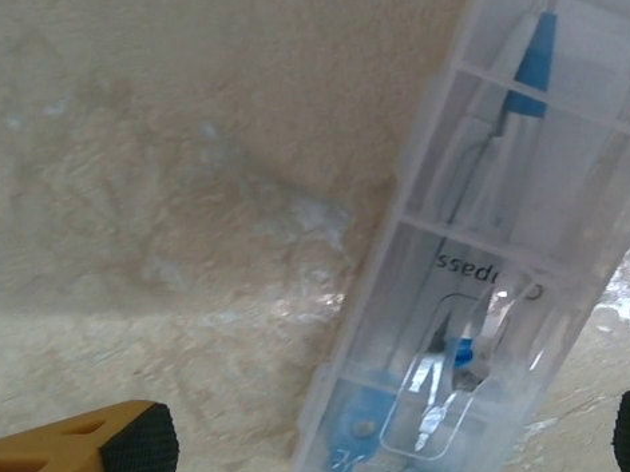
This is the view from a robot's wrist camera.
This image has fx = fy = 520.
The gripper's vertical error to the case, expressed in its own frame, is 2 centimeters up.
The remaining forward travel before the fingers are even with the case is 3 centimeters.
